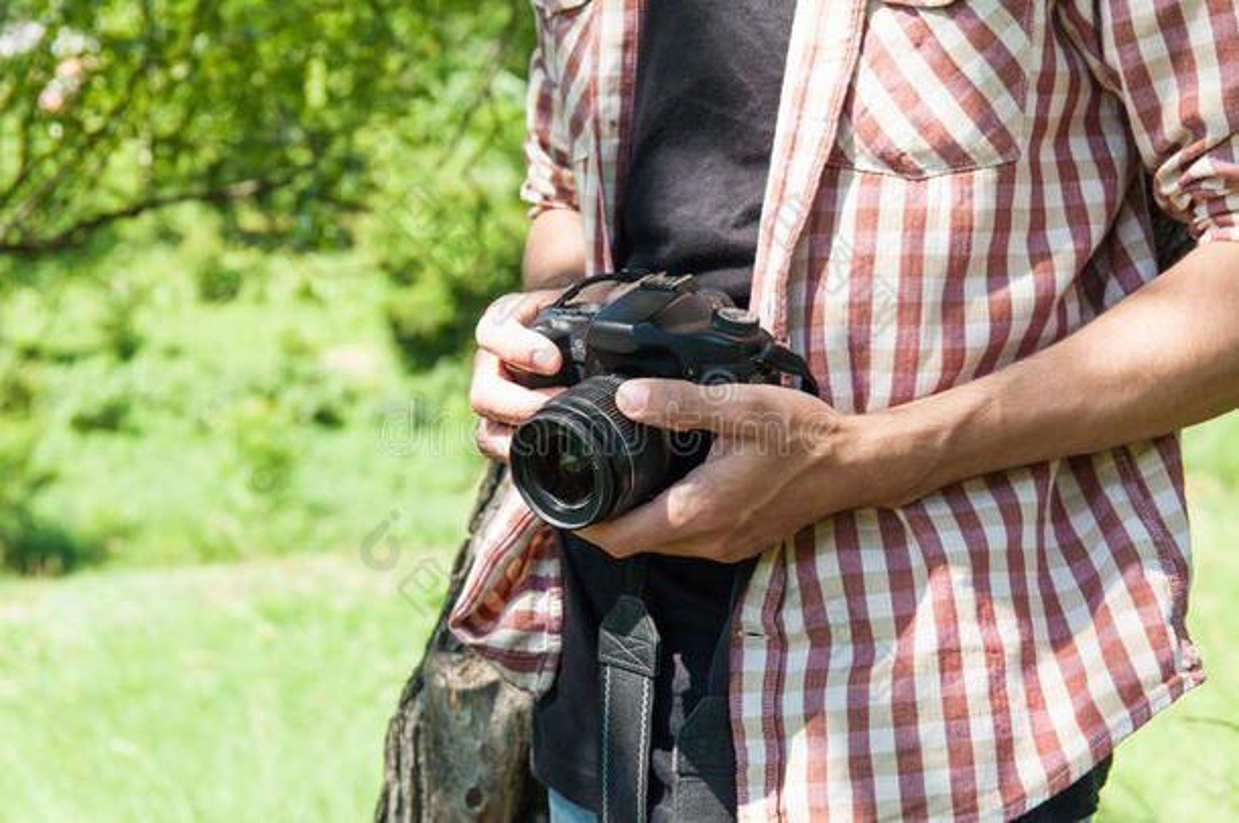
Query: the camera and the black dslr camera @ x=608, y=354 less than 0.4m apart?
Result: No
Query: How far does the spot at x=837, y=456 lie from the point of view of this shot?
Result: 0.91m or so.
